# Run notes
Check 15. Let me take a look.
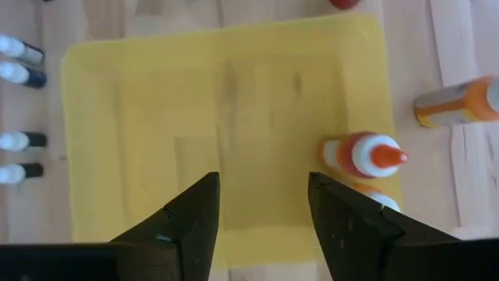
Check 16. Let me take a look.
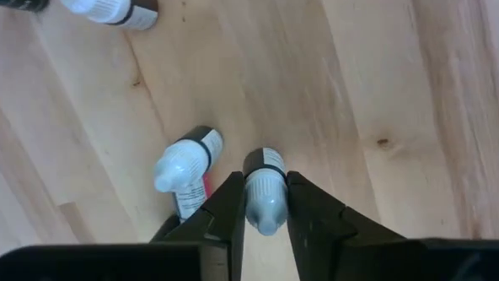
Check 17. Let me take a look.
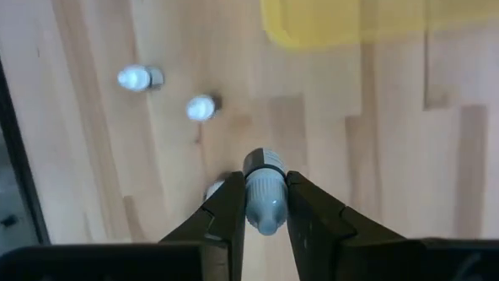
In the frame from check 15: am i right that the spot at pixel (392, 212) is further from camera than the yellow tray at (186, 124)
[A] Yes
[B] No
[B] No
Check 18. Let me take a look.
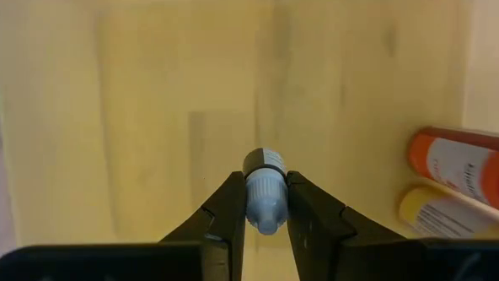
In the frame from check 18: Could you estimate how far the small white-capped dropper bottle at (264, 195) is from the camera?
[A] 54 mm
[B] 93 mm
[B] 93 mm
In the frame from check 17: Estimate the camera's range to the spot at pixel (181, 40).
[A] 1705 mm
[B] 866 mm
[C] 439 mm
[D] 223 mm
[D] 223 mm
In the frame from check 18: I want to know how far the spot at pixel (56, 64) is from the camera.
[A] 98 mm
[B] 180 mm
[B] 180 mm
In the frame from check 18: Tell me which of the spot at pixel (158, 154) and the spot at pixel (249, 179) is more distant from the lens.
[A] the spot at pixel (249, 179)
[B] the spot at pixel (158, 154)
[B] the spot at pixel (158, 154)
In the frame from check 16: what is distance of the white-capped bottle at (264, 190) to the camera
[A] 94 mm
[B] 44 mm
[A] 94 mm
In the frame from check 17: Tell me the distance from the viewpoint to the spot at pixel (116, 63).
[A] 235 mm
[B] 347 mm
[A] 235 mm
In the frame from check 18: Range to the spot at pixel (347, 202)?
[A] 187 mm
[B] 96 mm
[A] 187 mm
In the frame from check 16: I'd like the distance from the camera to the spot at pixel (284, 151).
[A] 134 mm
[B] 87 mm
[A] 134 mm
